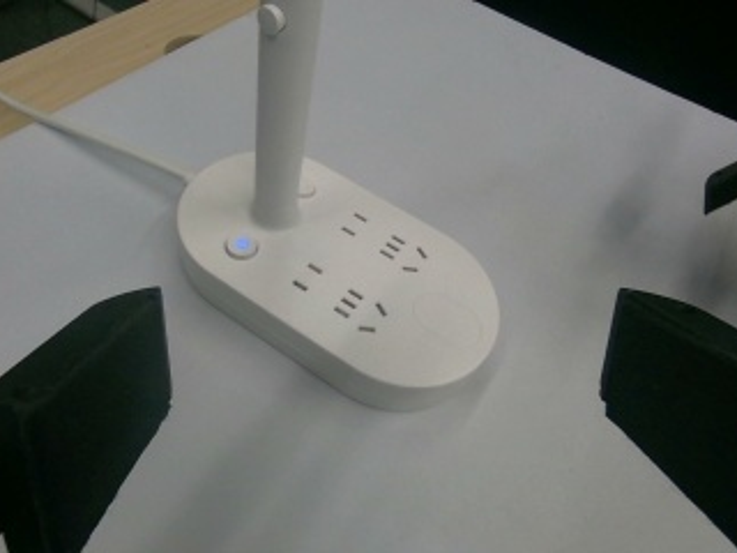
Q1. how far is it the surface at x=134, y=415 to the surface at x=616, y=489
Reply in plain English.
A1. Straight-line distance, the surface at x=134, y=415 to the surface at x=616, y=489: 0.246 m.

Q2. What's the depth of the surface at x=3, y=173 in this frame? Use a full sentence.
A2. The distance between the camera and the surface at x=3, y=173 comes out to 0.281 m.

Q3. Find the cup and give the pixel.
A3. I can't see the cup here.

Q4. Looking at this photo, what's the depth of the blue-lit button? Use a full sentence.
A4. The distance from the camera to the blue-lit button is 0.245 m.

